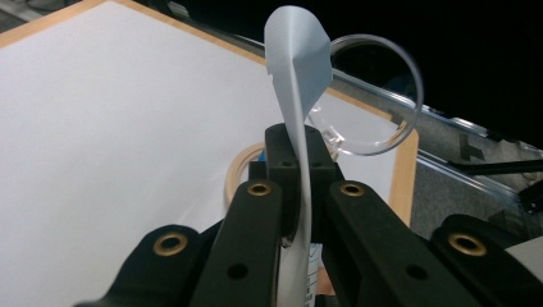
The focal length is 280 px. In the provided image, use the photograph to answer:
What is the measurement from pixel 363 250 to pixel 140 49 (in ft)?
1.398

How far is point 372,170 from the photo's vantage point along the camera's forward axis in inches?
13.59

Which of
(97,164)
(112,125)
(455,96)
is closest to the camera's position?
(97,164)

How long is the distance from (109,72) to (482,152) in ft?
5.365

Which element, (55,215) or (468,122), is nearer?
(55,215)

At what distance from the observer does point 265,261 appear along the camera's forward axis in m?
0.054

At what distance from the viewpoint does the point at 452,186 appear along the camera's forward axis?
1232 mm

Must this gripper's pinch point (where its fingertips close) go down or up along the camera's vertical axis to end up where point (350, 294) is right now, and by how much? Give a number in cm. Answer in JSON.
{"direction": "down", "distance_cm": 3.2}

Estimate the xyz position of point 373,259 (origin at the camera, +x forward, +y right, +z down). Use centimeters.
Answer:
(5.5, 2.0, 2.1)

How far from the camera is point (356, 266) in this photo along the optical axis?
64 mm

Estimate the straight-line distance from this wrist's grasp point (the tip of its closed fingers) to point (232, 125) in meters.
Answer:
0.240

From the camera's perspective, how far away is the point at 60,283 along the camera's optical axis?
21.2 centimetres

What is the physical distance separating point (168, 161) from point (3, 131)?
0.163m

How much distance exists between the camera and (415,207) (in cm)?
111.6

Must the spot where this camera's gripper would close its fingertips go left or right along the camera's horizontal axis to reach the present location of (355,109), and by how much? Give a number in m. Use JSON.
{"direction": "right", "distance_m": 0.114}

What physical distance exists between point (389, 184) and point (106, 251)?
0.305 meters

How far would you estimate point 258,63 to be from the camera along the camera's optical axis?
432mm

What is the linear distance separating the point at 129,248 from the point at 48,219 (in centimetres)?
7.5

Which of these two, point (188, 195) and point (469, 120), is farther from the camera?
point (469, 120)

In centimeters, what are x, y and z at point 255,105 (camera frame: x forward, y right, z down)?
(37.1, -2.1, -6.4)

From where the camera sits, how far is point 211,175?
0.968 ft

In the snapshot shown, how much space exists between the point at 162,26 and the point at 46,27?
15.0 centimetres

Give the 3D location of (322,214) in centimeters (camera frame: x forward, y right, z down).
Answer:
(8.7, 1.6, 1.9)

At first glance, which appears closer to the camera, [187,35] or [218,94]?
[218,94]

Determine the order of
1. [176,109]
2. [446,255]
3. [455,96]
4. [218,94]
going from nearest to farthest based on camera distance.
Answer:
[446,255] < [176,109] < [218,94] < [455,96]

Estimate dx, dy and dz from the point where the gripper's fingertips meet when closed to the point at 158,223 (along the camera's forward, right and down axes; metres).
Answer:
(0.143, -0.114, 0.062)

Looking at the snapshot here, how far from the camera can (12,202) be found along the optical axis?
0.239m
